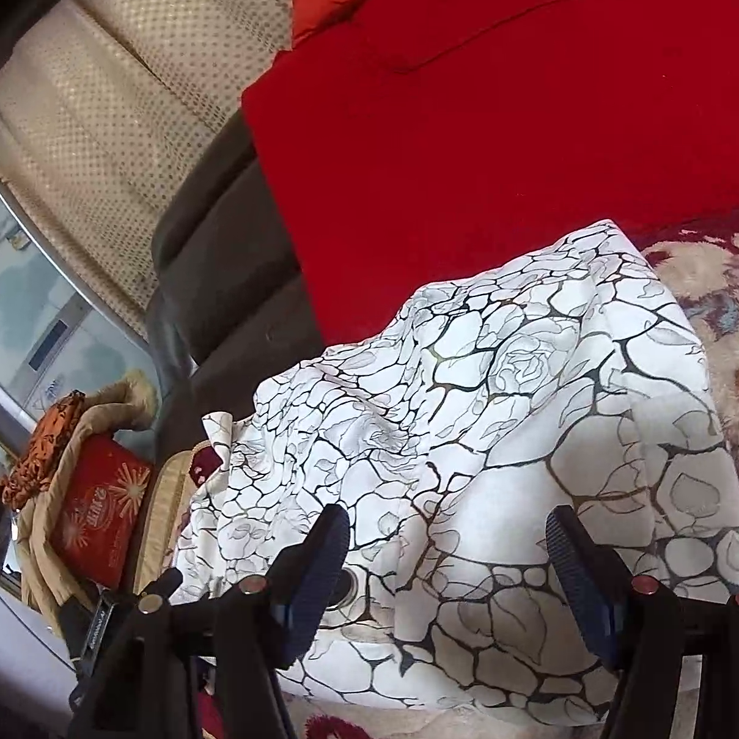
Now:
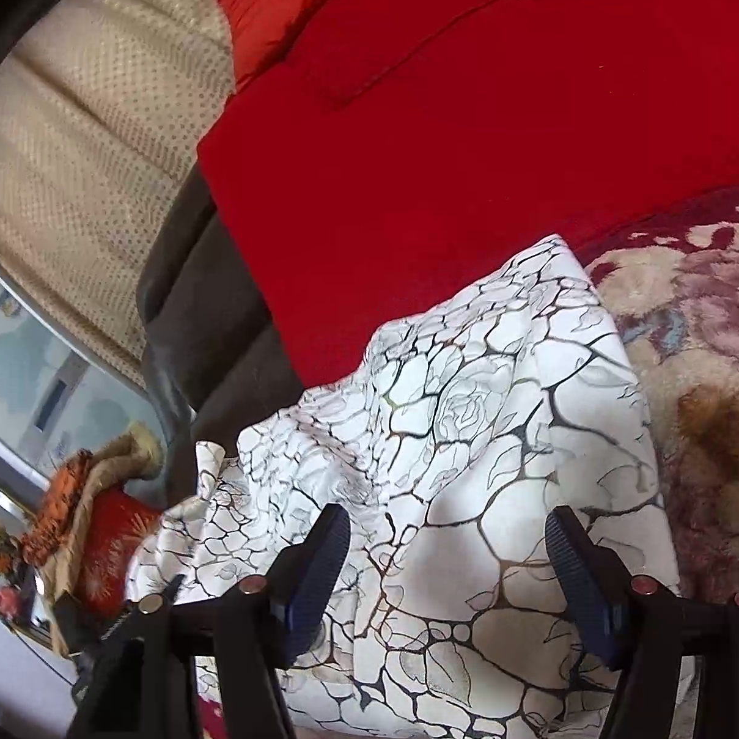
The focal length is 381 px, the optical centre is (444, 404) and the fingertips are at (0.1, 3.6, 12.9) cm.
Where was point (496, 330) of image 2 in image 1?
[559, 294]
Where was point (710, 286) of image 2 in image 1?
out of view
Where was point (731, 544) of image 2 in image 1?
out of view
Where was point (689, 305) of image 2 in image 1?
out of view
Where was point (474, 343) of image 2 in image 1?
[536, 303]
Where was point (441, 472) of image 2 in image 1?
[496, 422]
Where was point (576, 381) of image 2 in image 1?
[646, 338]
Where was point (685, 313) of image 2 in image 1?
out of view
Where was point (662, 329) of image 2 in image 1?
[718, 310]
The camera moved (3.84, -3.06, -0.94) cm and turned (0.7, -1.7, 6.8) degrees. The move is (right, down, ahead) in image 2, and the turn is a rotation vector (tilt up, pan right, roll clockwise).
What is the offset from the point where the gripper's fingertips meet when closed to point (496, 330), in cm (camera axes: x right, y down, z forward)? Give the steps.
In image 1: (559, 294)
Lens distortion: too large to triangulate
Depth ≈ 23.9 cm
Right of the camera ≈ 3.3 cm
Down from the camera ≈ -4.8 cm
Offset = (right, down, depth) - fingertips = (3.3, -4.8, 23.9) - (0.1, 3.6, 12.9) = (3.2, -8.4, 11.0) cm
Between the fingers? no
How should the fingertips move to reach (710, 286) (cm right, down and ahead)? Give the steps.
In image 1: out of view, so can't triangulate
Depth ≈ 17.9 cm
Right of the camera ≈ 15.9 cm
Down from the camera ≈ -7.1 cm
Offset = (right, down, depth) - fingertips = (15.9, -7.1, 17.9) - (0.1, 3.6, 12.9) = (15.8, -10.7, 5.0) cm
Between the fingers? no
